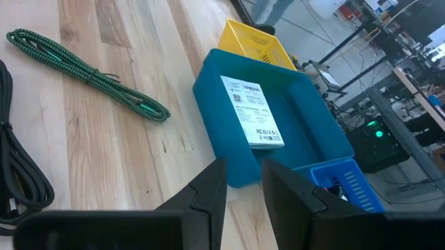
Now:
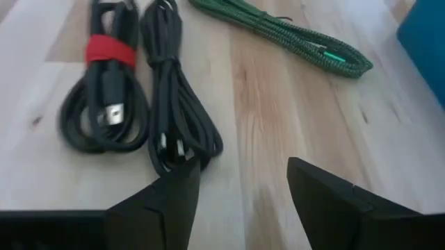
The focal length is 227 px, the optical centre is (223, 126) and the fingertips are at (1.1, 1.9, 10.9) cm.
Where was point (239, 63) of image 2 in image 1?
[72, 110]
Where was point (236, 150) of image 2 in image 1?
[67, 182]
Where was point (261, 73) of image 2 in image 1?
[91, 119]
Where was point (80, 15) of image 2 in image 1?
out of view
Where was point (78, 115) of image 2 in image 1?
out of view
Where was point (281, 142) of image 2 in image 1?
[105, 171]
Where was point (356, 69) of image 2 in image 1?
[161, 117]
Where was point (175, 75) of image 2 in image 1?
[5, 138]
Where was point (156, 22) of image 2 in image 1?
out of view
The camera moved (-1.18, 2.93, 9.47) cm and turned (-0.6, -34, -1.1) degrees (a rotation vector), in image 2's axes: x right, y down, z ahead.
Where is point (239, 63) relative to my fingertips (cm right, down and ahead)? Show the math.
Match in image 1: (72, 110)
Lens distortion: small
With the camera's turn undone = (72, 110) rotated by (0.6, 34, 1.1) degrees = (225, 109)
Shift in y = 109 − 63 = 46 px
Pixels from centre = 109 − 126 = -17 px
Depth = (focal length × move down − pixels from centre × move ahead) / shift = (227 × 2.93 − (-17) × 9.47) / 46 = (665.11 − (-160.99)) / 46 = 826.1 / 46 = 18.0 cm
Right of the camera = (x − centre x) × depth / focal length = (239 − 223) × 18.0 / 227 = 1.3 cm
Down from the camera = (y − centre y) × depth / focal length = (63 − 126) × 18.0 / 227 = -5.0 cm
From the fingertips = (right, down, depth) − fingertips = (1.3, -5.0, 18.0) − (1.1, 1.9, 10.9) = (0.2, -6.9, 7.1) cm
Is that point where the fingertips would close? no
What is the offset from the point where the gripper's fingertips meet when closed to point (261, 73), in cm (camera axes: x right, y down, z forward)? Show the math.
Match in image 1: (91, 119)
Lens distortion: small
With the camera's turn undone = (91, 119) rotated by (0.6, 34, 1.1) degrees = (238, 117)
Shift in y = 117 − 73 = 44 px
Pixels from centre = 117 − 126 = -9 px
Depth = (focal length × move down − pixels from centre × move ahead) / shift = (227 × 2.93 − (-9) × 9.47) / 44 = (665.11 − (-85.23)) / 44 = 750.34 / 44 = 17.1 cm
Right of the camera = (x − centre x) × depth / focal length = (261 − 223) × 17.1 / 227 = 2.9 cm
Down from the camera = (y − centre y) × depth / focal length = (73 − 126) × 17.1 / 227 = -4.0 cm
From the fingertips = (right, down, depth) − fingertips = (2.9, -4.0, 17.1) − (1.1, 1.9, 10.9) = (1.8, -5.9, 6.2) cm
Is that point where the fingertips would close? no
